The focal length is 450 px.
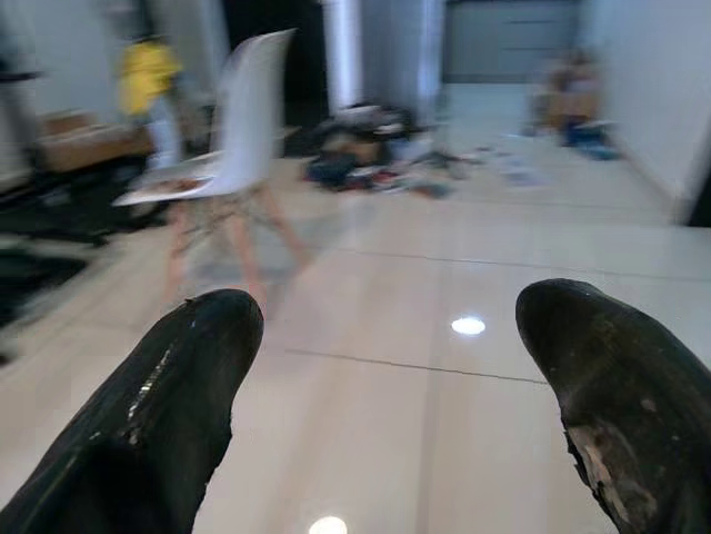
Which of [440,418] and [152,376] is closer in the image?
[152,376]

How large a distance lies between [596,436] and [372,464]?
940 mm

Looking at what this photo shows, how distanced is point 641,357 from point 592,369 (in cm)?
1.2

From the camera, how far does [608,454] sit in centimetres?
7.4

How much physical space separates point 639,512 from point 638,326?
2.8 cm

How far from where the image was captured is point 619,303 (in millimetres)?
81

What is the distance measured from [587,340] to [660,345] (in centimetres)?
1.4

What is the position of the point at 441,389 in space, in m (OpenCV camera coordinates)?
(0.204, 0.305, 1.076)

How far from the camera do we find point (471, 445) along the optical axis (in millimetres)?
952

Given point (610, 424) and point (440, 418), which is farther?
point (440, 418)

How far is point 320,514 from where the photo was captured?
2.821ft

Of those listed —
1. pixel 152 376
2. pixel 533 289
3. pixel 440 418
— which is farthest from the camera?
pixel 440 418

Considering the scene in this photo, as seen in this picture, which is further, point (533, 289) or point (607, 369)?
point (533, 289)

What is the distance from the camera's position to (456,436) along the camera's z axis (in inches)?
38.32

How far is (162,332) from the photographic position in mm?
77

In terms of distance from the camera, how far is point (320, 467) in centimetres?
93.2

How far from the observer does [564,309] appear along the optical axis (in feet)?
0.29

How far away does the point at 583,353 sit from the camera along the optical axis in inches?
3.20

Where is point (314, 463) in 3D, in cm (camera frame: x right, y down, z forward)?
(-8.7, 42.0, 94.1)

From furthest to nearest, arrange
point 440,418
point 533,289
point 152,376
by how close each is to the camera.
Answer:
point 440,418 → point 533,289 → point 152,376

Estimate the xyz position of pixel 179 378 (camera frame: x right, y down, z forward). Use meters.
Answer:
(-0.027, 0.018, 0.068)

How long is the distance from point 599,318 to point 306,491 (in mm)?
942

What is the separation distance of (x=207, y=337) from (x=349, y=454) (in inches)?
37.90
